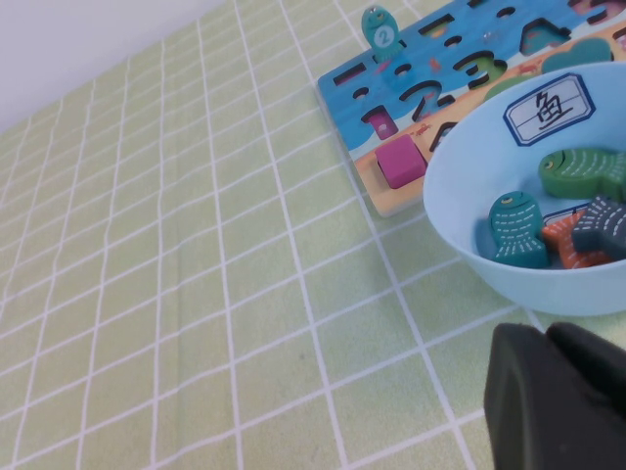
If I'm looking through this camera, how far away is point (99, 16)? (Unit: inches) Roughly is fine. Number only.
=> 30
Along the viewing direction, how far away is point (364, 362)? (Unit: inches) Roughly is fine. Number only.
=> 13
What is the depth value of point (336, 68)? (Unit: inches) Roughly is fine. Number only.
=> 21
